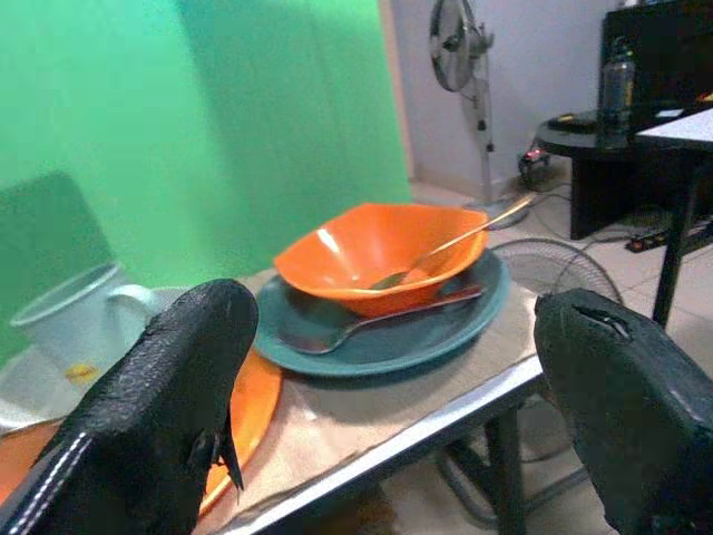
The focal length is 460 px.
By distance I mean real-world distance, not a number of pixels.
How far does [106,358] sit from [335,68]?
40.1cm

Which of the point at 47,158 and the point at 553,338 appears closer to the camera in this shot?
the point at 553,338

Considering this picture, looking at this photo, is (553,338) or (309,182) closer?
(553,338)

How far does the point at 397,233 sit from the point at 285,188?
6.40 inches

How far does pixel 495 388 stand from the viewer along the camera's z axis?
31.2cm

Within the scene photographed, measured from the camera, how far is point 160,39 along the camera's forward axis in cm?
46.3

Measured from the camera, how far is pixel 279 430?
314 mm

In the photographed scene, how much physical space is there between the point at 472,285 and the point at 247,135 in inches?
12.28

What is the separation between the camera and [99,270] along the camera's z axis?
0.38m

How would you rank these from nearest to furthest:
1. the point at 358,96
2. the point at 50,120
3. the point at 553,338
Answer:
1. the point at 553,338
2. the point at 50,120
3. the point at 358,96

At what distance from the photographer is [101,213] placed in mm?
489

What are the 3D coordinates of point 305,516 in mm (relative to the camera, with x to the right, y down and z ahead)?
(-32, 144, 267)

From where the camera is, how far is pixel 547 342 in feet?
0.31

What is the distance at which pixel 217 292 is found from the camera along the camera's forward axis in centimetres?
8.2

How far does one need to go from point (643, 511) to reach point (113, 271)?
0.35 m

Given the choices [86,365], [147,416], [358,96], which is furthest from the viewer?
[358,96]

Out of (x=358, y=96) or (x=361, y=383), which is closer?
(x=361, y=383)

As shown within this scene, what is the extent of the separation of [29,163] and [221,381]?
1.630ft

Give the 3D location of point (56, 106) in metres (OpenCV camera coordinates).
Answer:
(-0.301, -0.163, 0.446)

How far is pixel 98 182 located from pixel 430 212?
352 mm

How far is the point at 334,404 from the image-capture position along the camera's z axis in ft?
1.08

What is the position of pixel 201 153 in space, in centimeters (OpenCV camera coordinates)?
(-18.0, -13.2, 51.0)

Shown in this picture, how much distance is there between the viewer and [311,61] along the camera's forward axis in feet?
1.73
